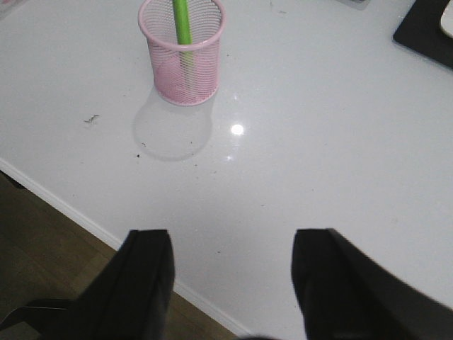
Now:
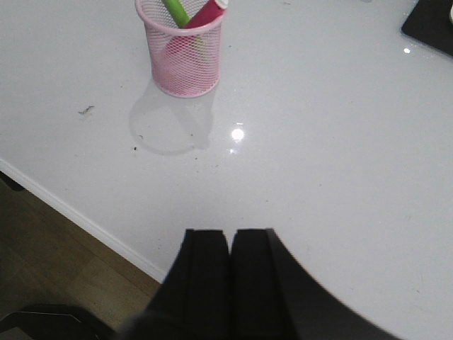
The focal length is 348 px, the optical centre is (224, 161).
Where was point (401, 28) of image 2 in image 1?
[393, 36]
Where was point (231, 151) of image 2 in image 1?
[229, 157]
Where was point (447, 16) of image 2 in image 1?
[438, 24]
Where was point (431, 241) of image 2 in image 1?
[417, 243]
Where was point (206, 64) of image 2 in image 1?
[205, 75]
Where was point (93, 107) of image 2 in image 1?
[97, 116]
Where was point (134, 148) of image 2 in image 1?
[137, 155]
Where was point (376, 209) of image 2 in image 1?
[365, 212]
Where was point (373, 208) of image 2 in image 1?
[363, 211]
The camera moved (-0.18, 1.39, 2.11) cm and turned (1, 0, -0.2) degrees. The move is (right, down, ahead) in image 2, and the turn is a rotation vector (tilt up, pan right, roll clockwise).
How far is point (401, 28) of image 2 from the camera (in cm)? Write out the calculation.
In image 1: (393, 36)
Lens distortion: small
Without the rotation = (393, 36) rotated by (-1, 0, 0.2) degrees = (392, 43)
Shift in y = 43 − 28 = 15 px
Pixels from centre = 43 − 161 = -118 px
Depth = (focal length × move down − pixels from centre × move ahead) ÷ shift = (348 × 1.39 − (-118) × 2.11) ÷ 15 = (483.72 − (-248.98)) ÷ 15 = 732.7 ÷ 15 = 48.8 cm
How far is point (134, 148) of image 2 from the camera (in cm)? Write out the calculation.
In image 1: (137, 155)
Lens distortion: small
Without the rotation = (137, 155) rotated by (-1, 0, 0.2) degrees = (137, 161)
Shift in y = 161 − 148 = 13 px
Pixels from centre = 161 − 161 = 0 px
Depth = (focal length × move down − pixels from centre × move ahead) ÷ shift = (348 × 1.39 − 0 × 2.11) ÷ 13 = (483.72 − 0) ÷ 13 = 483.72 ÷ 13 = 37.2 cm
